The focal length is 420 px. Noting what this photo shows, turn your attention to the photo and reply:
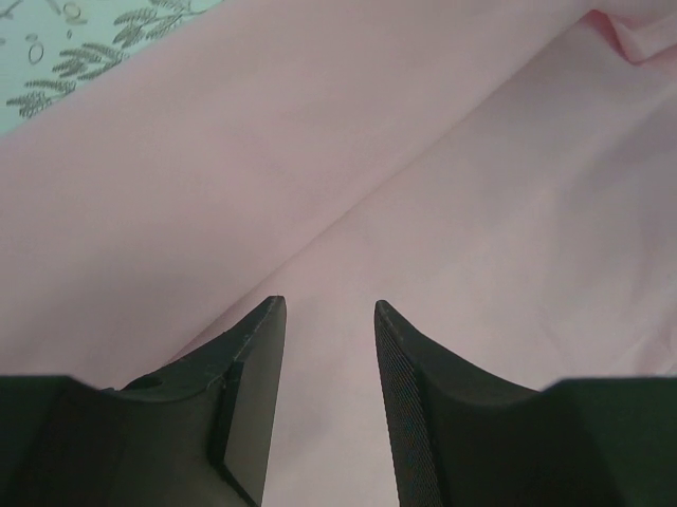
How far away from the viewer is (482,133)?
0.24 meters

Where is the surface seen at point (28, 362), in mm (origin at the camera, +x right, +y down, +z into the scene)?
(-132, 46, 179)

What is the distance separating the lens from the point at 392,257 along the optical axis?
22.7cm

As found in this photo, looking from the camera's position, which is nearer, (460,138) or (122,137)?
(122,137)

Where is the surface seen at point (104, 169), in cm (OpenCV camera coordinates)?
(-10.0, -3.9, 18.1)

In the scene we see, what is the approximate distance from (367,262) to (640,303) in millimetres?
210

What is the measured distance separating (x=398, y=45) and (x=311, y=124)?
0.211 ft

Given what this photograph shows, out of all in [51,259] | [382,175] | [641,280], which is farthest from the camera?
[641,280]

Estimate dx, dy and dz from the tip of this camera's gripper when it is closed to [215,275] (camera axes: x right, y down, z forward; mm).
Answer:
(-54, -9, 50)

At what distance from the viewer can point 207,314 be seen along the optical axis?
0.656 ft

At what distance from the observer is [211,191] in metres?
0.20

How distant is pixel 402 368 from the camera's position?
0.291 ft

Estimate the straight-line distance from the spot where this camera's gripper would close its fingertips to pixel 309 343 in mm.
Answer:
73

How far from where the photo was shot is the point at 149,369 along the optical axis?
0.637 ft

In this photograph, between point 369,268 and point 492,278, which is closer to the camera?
point 369,268

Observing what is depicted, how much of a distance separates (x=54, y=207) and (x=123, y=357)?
0.07 metres

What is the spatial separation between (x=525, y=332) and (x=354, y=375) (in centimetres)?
11.5

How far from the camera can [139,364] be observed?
0.19 m

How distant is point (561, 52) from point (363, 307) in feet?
0.65

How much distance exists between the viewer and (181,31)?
18.5cm

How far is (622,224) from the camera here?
276 mm

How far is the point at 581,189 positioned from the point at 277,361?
231 mm

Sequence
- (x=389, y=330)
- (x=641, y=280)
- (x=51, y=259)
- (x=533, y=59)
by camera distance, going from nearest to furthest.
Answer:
1. (x=389, y=330)
2. (x=51, y=259)
3. (x=533, y=59)
4. (x=641, y=280)

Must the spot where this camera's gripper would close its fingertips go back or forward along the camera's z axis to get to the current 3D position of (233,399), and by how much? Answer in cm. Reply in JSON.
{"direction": "back", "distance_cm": 7.4}

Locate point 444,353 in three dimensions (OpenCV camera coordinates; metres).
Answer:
(0.026, 0.022, 0.095)

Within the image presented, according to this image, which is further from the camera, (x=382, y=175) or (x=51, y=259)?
(x=382, y=175)

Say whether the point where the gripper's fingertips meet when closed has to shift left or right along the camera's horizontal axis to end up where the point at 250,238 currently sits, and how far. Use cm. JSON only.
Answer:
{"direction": "left", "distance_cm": 3.8}
